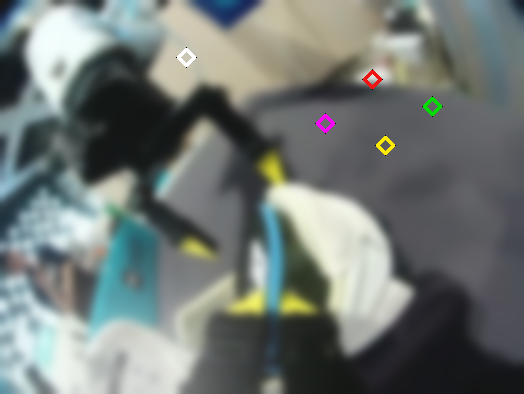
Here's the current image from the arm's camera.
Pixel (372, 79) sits 1.305 metres from the camera.
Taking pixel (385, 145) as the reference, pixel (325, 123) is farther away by 0.107 metres.
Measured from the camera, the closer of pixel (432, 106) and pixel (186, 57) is pixel (432, 106).
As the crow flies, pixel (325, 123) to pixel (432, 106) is 0.178 metres.
